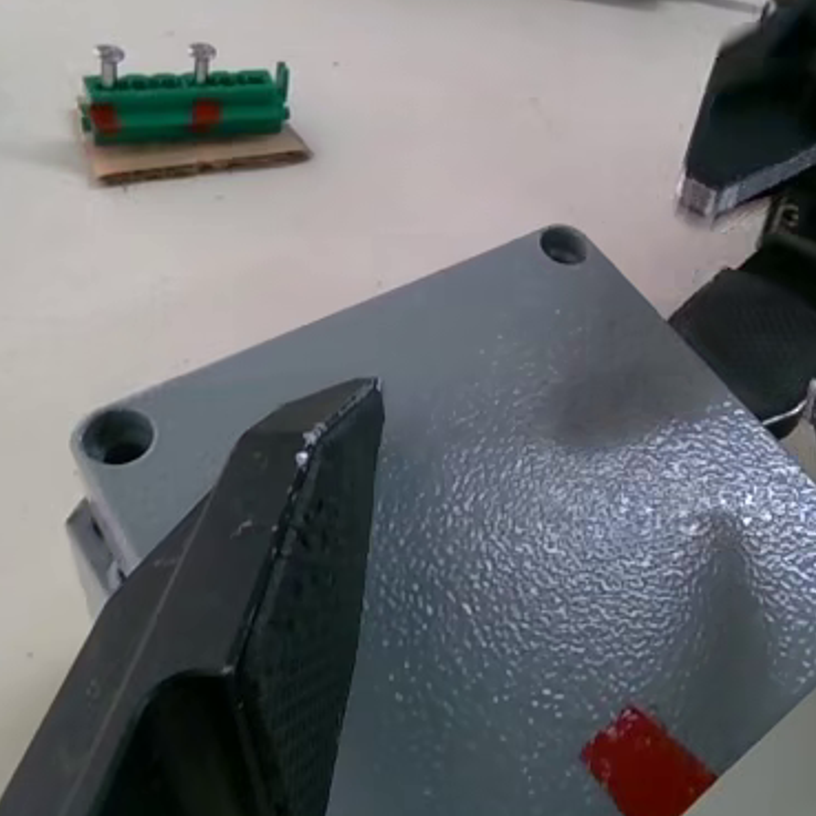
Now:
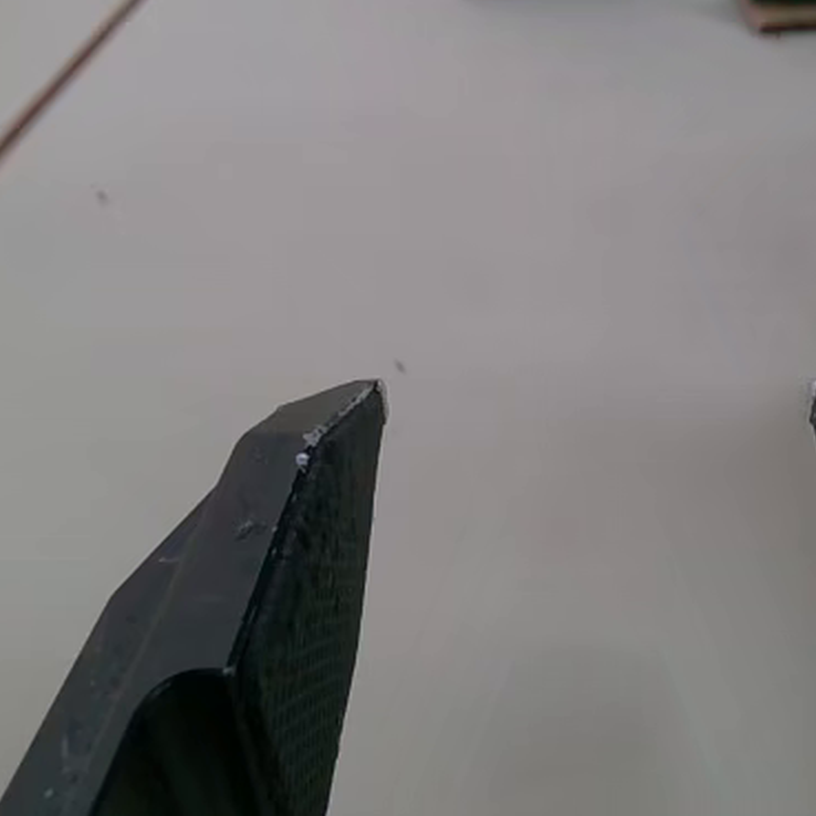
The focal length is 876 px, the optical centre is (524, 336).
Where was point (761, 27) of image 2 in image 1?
[103, 178]
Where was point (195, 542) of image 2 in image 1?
on the gripper
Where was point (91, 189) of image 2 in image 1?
out of view
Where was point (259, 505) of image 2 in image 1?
on the gripper
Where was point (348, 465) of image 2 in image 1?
on the gripper
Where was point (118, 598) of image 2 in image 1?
on the gripper
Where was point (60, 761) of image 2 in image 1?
on the gripper
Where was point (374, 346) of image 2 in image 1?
out of view
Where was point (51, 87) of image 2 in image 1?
out of view
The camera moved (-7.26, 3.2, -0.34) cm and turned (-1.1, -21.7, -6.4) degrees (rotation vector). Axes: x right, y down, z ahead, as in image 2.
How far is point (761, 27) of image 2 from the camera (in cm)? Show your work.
Match in image 1: (103, 178)
Lens distortion: small
Corrected for the turn = (103, 178) rotated by (1.1, 21.7, 6.4) degrees = (480, 152)
Disparity in x = 480 - 761 = -281 px
Pixels from centre = 480 - 524 = -44 px
Depth = (focal length * move right - pixels from centre * move ahead) / disparity = (876 * (-7.26) - (-44) * (-0.34)) / (-281) = (-6359.76 - 14.96) / (-281) = -6374.72 / (-281) = 22.7 cm
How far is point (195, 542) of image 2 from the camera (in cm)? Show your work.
Match in image 1: it moves with the camera, so can't triangulate
Depth ≈ 6.4 cm
